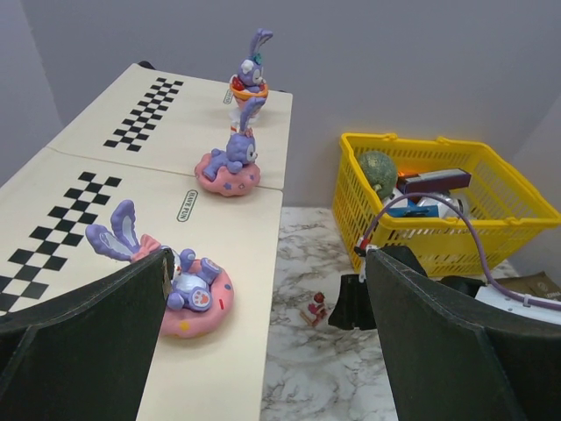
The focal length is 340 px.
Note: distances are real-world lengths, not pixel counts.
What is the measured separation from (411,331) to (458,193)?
3.292 feet

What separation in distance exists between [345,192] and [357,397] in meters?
0.459

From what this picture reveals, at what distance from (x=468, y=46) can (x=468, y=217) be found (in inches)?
17.67

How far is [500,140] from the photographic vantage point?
0.970 metres

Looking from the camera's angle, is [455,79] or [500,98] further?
[500,98]

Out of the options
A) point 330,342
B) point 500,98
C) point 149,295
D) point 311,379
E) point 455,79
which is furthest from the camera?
point 500,98

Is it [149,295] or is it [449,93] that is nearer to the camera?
[149,295]

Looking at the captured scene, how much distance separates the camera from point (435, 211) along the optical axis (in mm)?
689

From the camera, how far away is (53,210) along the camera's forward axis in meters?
0.295

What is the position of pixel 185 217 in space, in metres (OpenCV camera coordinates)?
(-0.089, 0.002, 0.314)

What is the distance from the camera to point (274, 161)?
0.392 meters

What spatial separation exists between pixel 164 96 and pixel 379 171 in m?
0.529

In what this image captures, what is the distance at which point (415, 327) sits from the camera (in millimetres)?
93

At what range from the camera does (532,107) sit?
905mm

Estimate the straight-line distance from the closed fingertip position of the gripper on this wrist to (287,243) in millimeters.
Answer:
739

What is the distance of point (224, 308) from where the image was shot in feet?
0.775

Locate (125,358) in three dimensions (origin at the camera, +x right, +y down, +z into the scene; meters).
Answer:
(-0.049, 0.045, 0.106)

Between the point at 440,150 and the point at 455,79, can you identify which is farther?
the point at 440,150

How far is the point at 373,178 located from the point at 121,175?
0.614 meters

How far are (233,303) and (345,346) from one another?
1.713ft

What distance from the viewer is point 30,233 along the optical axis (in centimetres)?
27.4

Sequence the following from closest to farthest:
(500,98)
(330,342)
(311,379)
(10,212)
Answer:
(10,212) < (311,379) < (330,342) < (500,98)

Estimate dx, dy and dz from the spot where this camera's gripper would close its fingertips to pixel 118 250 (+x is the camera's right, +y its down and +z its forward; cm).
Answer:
(-9.1, 0.2, 5.3)

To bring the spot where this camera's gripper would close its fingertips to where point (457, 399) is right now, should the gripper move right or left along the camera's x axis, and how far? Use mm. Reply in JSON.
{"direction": "right", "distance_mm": 43}

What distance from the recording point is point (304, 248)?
0.883 m

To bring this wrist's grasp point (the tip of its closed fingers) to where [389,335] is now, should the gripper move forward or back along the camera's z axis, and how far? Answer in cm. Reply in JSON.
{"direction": "back", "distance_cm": 3.2}

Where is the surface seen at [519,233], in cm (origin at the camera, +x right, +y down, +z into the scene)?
(53.2, 4.3, 76.4)
